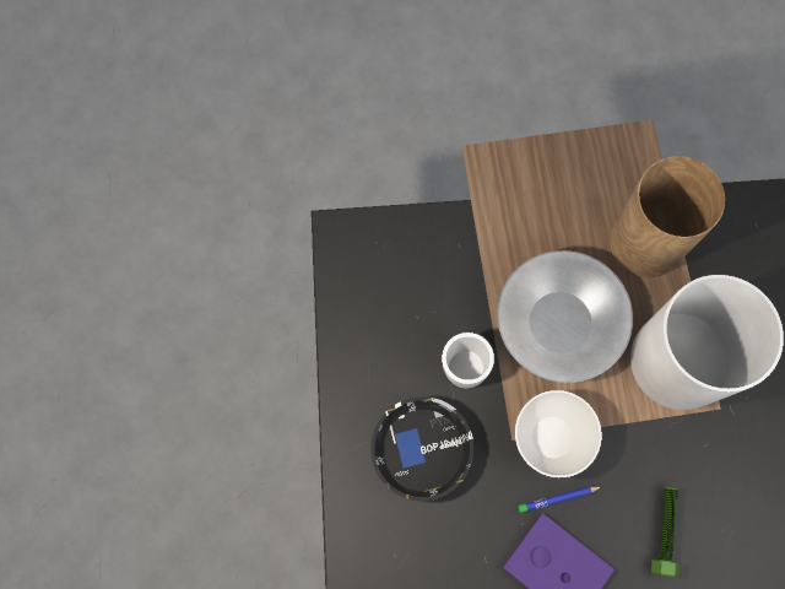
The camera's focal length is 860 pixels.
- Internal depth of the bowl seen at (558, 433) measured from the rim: 45 mm
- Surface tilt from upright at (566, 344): 90°
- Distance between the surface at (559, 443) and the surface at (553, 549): 112 mm
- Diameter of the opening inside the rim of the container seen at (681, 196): 85 mm
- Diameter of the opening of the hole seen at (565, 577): 11 mm
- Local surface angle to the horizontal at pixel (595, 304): 36°
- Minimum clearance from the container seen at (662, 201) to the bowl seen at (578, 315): 25 mm
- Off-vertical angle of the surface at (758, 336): 0°
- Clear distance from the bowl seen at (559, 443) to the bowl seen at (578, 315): 12 mm
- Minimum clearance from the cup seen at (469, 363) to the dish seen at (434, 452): 22 mm
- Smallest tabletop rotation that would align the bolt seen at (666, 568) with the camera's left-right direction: 81°
